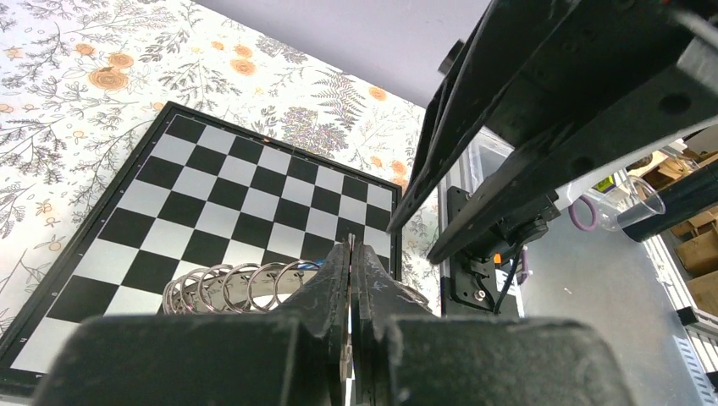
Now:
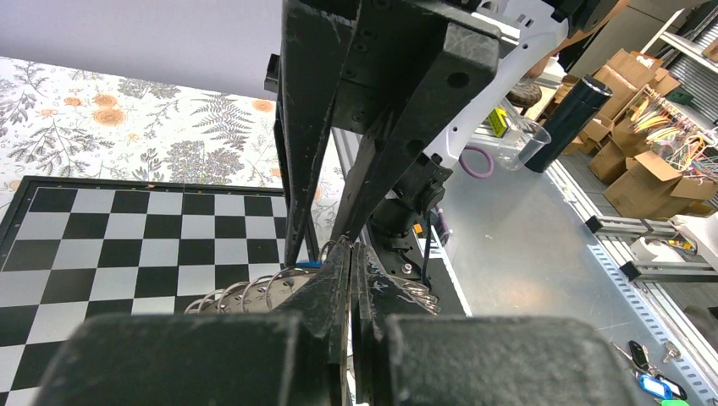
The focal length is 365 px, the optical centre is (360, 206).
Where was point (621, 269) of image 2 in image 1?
[708, 376]
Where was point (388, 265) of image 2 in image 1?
[461, 285]
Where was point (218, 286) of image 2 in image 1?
[302, 253]
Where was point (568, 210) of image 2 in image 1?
[660, 291]
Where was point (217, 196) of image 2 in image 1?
[320, 168]
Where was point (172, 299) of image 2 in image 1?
[262, 251]
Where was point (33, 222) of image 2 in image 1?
[166, 144]
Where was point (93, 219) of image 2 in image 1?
[212, 156]
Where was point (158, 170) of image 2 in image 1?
[273, 127]
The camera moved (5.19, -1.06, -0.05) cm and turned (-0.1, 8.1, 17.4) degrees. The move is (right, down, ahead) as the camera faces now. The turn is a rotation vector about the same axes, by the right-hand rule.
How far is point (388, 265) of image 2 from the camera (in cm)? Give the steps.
Same point in image 1: (461, 285)
Lens distortion: small
Corrected for the turn = (461, 285) rotated by (0.1, -8.1, -17.4) degrees = (426, 257)
Parallax in x = 426 − 388 = 38 px
Pixels from centre = 426 − 360 = 66 px
Depth = (focal length × move right − pixels from centre × move ahead) ÷ parallax = (365 × 5.19 − 66 × (-0.05)) ÷ 38 = (1894.35 − (-3.3)) ÷ 38 = 1897.65 ÷ 38 = 49.9 cm
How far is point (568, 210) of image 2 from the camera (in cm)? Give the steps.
Same point in image 1: (660, 291)
Lens distortion: small
Corrected for the turn = (660, 291) rotated by (0.1, -8.1, -17.4) degrees = (593, 205)
Parallax in x = 593 − 568 = 25 px
Pixels from centre = 593 − 360 = 233 px
Depth = (focal length × move right − pixels from centre × move ahead) ÷ parallax = (365 × 5.19 − 233 × (-0.05)) ÷ 25 = (1894.35 − (-11.65)) ÷ 25 = 1906 ÷ 25 = 76.2 cm
